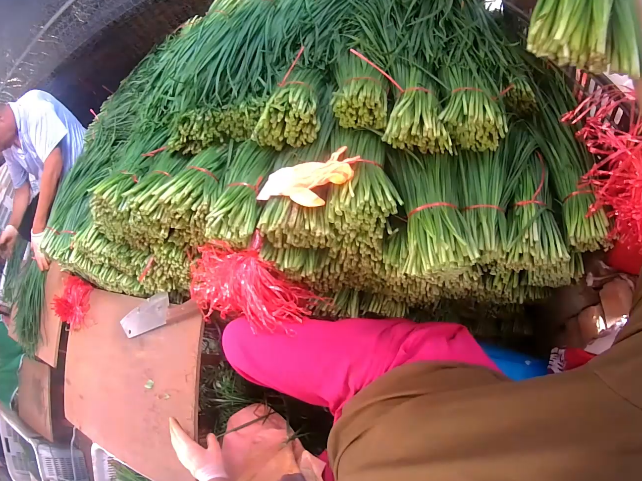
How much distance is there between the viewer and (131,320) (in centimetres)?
63.7

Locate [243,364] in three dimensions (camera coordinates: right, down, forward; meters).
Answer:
(-0.140, 0.218, 0.496)

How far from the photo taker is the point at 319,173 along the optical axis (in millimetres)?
465

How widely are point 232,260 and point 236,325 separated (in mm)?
118

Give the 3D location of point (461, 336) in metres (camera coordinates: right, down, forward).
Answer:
(0.236, 0.169, 0.462)

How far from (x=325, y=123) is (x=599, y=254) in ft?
2.015

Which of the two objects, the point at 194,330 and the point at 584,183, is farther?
the point at 194,330

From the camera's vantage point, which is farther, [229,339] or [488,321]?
[488,321]

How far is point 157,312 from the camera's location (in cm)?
62.6

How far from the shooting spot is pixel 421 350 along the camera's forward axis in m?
0.447

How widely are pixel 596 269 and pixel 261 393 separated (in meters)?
0.903

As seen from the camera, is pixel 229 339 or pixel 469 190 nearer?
pixel 469 190

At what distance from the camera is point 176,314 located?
603 mm

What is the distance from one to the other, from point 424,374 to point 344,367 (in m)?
0.139

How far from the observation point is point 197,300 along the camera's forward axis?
578 mm

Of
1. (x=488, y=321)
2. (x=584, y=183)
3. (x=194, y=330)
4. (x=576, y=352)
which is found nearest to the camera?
(x=584, y=183)

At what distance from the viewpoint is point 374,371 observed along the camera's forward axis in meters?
0.452

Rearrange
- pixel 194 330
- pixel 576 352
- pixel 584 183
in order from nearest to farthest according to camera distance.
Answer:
pixel 584 183 → pixel 576 352 → pixel 194 330

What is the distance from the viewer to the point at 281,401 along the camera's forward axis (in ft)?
2.448

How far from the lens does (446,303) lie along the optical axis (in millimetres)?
719

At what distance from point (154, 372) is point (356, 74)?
2.512ft

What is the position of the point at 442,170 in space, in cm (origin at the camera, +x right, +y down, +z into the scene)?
(19.5, -11.4, 45.6)

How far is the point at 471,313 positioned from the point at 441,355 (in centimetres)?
35.3
